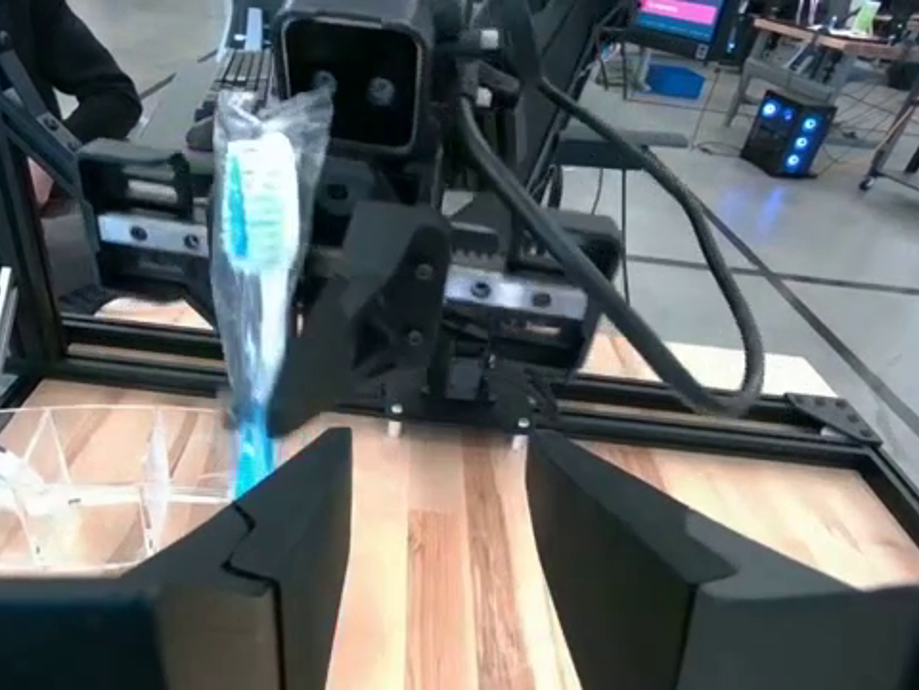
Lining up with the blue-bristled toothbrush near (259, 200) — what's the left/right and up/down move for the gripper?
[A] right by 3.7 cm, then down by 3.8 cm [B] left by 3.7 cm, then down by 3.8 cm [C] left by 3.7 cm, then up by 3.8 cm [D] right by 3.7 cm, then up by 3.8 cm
C
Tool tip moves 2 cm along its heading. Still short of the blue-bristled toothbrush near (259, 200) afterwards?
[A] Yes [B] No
A
